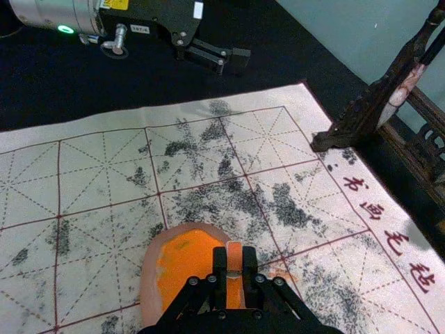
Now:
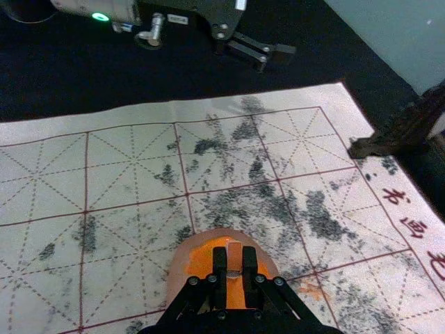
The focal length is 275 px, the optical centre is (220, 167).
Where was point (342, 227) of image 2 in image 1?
[307, 215]
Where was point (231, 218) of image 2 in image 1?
[201, 213]
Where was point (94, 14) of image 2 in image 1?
[59, 27]
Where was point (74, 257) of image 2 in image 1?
[47, 260]
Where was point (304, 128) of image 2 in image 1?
[269, 126]
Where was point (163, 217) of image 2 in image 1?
[136, 216]
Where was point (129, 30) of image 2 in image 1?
[96, 41]
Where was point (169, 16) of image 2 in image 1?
[131, 26]
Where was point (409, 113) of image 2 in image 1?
[359, 105]
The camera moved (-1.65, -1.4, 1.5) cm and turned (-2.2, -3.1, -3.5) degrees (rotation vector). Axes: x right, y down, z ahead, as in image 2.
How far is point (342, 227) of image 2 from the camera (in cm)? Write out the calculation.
Match in image 1: (307, 215)
Lens distortion: small
With the camera's turn undone = (307, 215) rotated by (2.2, 3.1, 3.5) degrees = (320, 211)
Shift in x = 320 - 342 = -22 px
Pixels from centre = 320 - 220 = 100 px
Depth = (focal length * move right - pixels from centre * move ahead) / shift = (275 * (-1.65) - 100 * 1.5) / (-22) = (-453.75 - 150) / (-22) = -603.75 / (-22) = 27.4 cm
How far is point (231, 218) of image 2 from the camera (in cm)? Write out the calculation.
Match in image 1: (201, 213)
Lens distortion: small
With the camera's turn undone = (201, 213) rotated by (2.2, 3.1, 3.5) degrees = (214, 201)
Shift in x = 214 - 231 = -17 px
Pixels from centre = 214 - 220 = -6 px
Depth = (focal length * move right - pixels from centre * move ahead) / shift = (275 * (-1.65) - (-6) * 1.5) / (-17) = (-453.75 - (-9)) / (-17) = -444.75 / (-17) = 26.2 cm
